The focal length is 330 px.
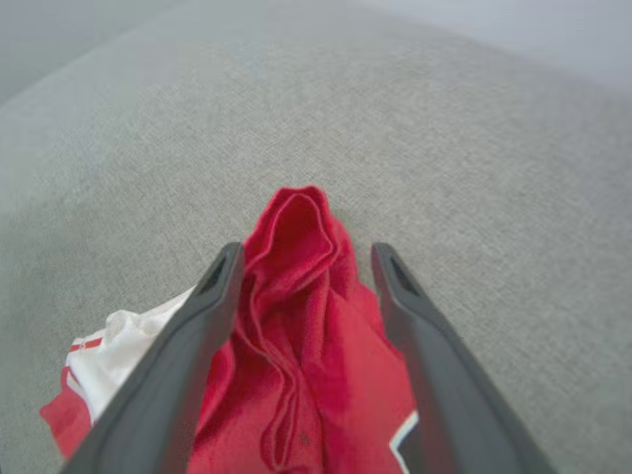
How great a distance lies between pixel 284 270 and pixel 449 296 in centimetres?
8.5

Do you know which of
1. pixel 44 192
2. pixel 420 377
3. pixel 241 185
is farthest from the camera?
pixel 44 192

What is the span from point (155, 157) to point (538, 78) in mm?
320

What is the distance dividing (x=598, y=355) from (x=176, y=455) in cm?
17.3

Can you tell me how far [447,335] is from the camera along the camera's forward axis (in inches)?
2.92

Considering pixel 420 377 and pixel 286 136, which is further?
pixel 286 136

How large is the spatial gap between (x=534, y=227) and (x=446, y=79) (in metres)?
0.155

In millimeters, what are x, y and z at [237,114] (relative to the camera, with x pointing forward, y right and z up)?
(269, -67, 104)

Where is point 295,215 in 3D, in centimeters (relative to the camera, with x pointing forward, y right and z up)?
(17.1, -1.1, 1.2)

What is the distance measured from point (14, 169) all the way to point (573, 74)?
516 mm

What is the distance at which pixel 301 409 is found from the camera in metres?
0.136

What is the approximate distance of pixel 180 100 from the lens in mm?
295

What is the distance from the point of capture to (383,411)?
5.00 inches

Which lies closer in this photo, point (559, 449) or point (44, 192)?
point (559, 449)

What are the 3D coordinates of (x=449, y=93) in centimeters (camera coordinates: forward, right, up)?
(25.8, 10.6, 11.5)

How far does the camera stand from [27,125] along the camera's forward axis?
33.3 cm

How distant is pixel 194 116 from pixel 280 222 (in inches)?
6.71

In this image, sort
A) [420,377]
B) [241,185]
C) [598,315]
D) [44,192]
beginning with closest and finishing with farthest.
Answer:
[420,377] → [598,315] → [241,185] → [44,192]

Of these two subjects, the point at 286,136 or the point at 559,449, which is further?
the point at 286,136

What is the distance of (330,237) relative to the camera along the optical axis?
0.549 feet

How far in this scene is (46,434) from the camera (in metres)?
0.168

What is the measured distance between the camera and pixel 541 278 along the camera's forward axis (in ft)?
0.540

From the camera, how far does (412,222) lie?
0.626ft
